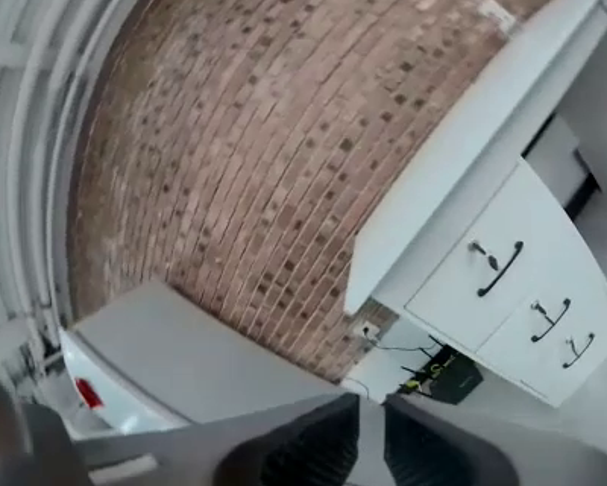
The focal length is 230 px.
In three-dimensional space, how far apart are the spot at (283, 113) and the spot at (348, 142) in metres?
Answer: ~0.285 m
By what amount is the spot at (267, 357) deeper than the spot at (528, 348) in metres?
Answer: ~0.782 m
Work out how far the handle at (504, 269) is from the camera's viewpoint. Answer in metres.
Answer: ~0.284 m
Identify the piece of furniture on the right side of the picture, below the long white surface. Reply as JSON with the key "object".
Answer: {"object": "white drawer cabinet"}
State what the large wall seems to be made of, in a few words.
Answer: Reddish-brown brick
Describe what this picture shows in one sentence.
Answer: A tilted wide-angle view of a room with a brick wall, a white drawer cabinet with black handles under a white top, a black device with cables, and dark gripper fingers at the bottom edge.
